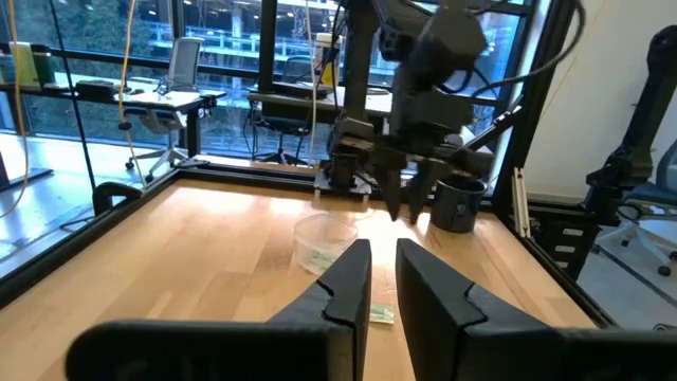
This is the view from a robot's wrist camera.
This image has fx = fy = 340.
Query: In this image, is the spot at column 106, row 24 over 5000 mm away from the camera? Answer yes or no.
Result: No.
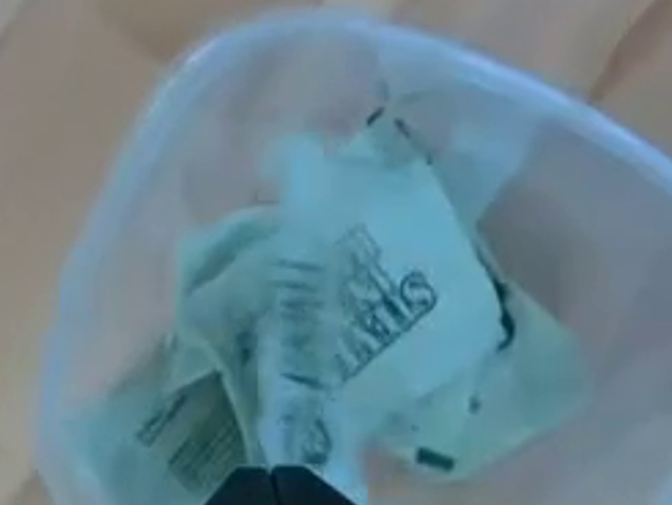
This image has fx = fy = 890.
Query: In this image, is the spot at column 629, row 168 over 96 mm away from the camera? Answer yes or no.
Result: Yes.
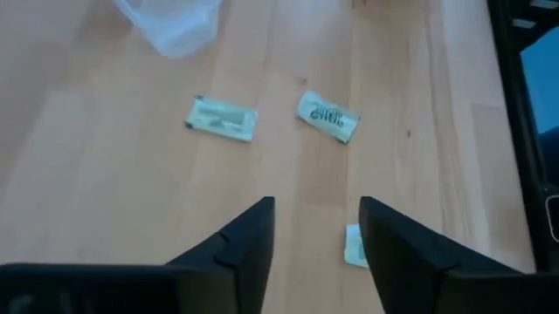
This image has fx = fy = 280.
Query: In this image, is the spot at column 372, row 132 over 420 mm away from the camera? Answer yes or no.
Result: No.
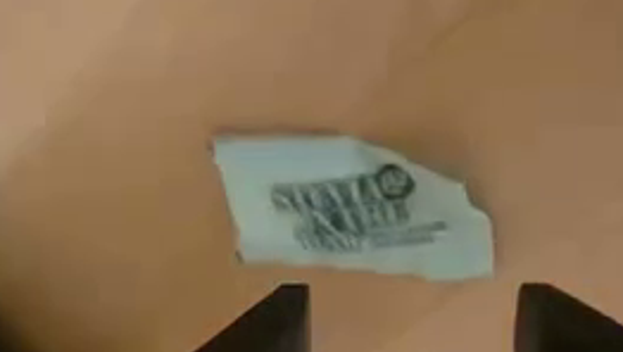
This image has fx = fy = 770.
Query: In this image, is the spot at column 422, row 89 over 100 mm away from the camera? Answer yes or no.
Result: Yes.
